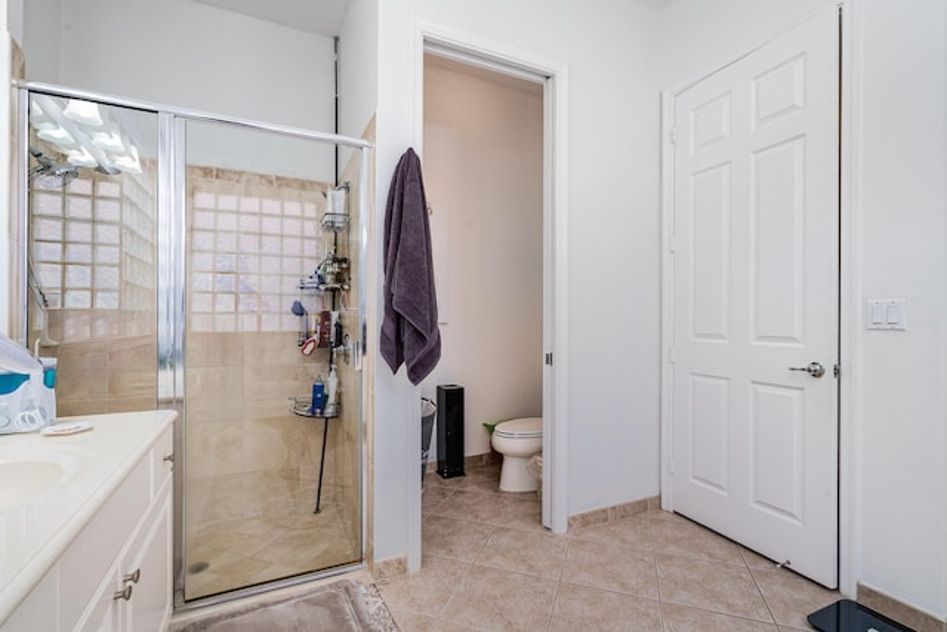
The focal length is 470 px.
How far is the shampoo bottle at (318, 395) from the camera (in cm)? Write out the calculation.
Endpoints: (319, 374), (316, 416)
Actual span ≈ 19.2 cm
Span in pixels = √((319 - 316)² + (416 - 374)²) = 42 px
Depth = focal length · actual span / span in pixels = 470 · 19.2 / 42 = 214.9 cm
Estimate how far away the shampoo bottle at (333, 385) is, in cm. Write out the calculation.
Endpoints: (334, 364), (330, 406)
Actual span ≈ 19.4 cm
Span in pixels = √((334 - 330)² + (406 - 364)²) = 42 px
Depth = focal length · actual span / span in pixels = 470 · 19.4 / 42 = 217.1 cm
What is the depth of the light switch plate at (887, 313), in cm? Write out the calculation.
Endpoints: (865, 316), (905, 316)
Actual span ≈ 14.2 cm
Span in pixels = 905 - 865 = 40 px
Depth = focal length · actual span / span in pixels = 470 · 14.2 / 40 = 166.8 cm
